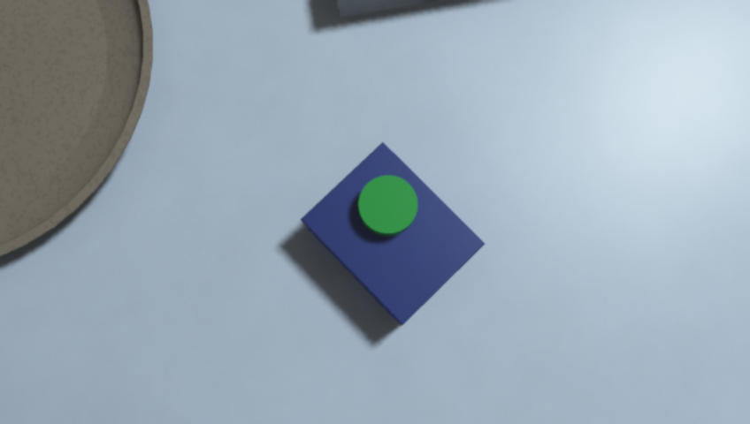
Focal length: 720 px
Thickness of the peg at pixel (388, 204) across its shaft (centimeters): 2.4
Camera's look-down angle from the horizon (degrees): 80
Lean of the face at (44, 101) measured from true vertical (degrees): 90
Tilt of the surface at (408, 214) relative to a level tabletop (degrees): 1
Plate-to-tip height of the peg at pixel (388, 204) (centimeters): 0.8
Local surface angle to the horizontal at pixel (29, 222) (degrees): 26
